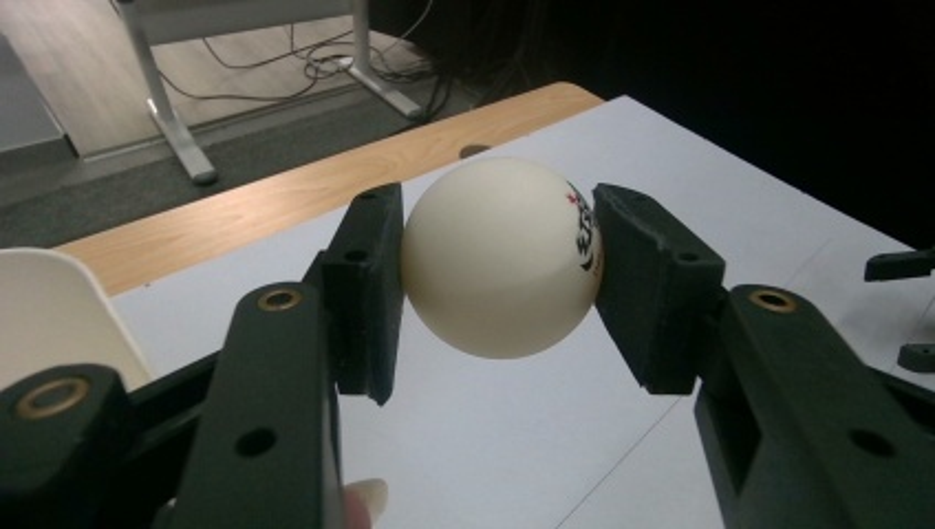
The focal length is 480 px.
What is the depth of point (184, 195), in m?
1.443
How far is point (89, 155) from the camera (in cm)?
151.7
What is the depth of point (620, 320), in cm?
9.7
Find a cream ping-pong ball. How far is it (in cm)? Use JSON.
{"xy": [501, 263], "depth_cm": 9.2}
